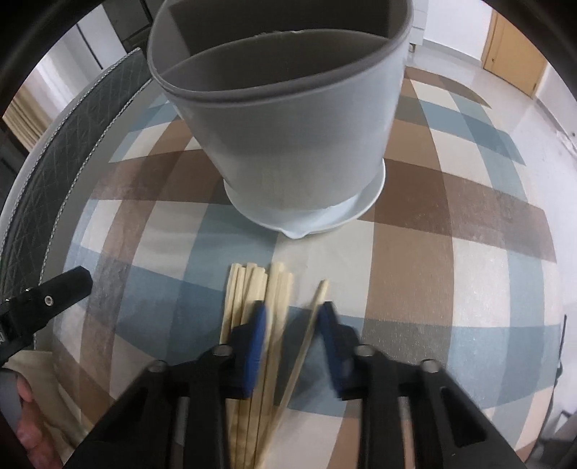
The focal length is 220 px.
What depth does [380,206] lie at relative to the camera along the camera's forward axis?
0.147m

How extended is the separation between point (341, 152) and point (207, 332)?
12.8cm

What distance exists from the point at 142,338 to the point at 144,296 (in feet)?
0.108

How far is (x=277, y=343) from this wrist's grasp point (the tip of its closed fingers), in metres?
0.022

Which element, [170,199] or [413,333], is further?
[170,199]

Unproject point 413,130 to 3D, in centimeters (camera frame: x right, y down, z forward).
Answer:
(11.7, -11.8, 17.2)

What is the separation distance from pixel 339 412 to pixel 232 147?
14.5 cm

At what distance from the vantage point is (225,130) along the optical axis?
0.065 m

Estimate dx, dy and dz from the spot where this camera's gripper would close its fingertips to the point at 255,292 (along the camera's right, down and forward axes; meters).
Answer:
(-0.025, -0.011, 0.002)

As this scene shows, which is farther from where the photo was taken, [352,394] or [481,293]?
[481,293]

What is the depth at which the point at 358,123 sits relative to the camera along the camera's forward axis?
0.216ft

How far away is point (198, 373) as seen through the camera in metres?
0.066

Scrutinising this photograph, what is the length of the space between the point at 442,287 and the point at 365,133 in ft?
0.360

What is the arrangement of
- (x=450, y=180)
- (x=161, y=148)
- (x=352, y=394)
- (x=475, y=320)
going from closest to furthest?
(x=352, y=394), (x=475, y=320), (x=450, y=180), (x=161, y=148)

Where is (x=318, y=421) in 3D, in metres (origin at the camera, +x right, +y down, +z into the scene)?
(0.014, 0.101, 0.103)

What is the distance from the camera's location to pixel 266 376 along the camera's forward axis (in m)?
0.114

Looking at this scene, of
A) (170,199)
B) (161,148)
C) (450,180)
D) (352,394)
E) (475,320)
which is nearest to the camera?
(352,394)

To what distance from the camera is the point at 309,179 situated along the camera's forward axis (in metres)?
0.090

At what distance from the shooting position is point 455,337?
0.356ft

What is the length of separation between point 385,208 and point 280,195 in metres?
0.083

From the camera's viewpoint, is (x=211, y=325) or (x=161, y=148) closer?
(x=211, y=325)

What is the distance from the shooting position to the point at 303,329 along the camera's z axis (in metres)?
0.125

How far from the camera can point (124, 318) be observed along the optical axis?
0.455ft

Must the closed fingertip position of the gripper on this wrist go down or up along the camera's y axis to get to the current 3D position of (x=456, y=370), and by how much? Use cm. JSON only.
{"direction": "down", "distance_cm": 4.2}

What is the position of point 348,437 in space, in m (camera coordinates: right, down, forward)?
(0.033, 0.113, 0.096)

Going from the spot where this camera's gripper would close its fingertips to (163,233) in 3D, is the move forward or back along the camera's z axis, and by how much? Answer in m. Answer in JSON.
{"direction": "forward", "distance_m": 0.032}

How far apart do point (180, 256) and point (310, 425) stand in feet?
0.480
